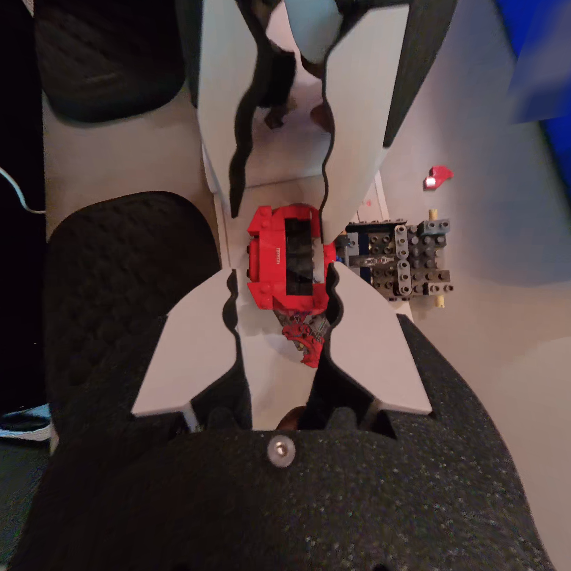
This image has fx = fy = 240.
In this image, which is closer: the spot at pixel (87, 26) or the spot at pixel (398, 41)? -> The closer one is the spot at pixel (398, 41).
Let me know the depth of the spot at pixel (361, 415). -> Approximately 6.6 cm.
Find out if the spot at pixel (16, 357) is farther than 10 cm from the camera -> yes
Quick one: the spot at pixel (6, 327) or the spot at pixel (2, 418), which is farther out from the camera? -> I think the spot at pixel (2, 418).
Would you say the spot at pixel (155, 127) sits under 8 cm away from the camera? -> no
